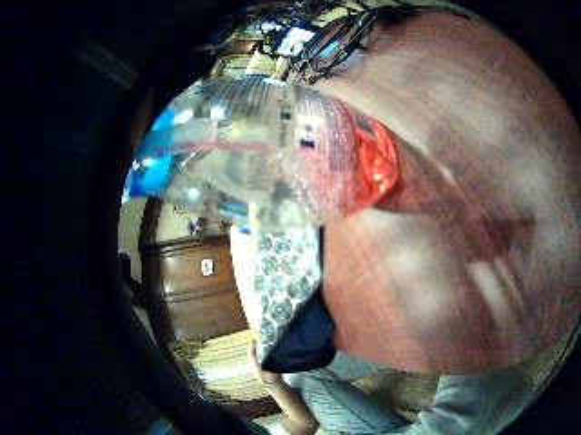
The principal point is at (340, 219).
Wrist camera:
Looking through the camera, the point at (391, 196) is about 114 millimetres away.
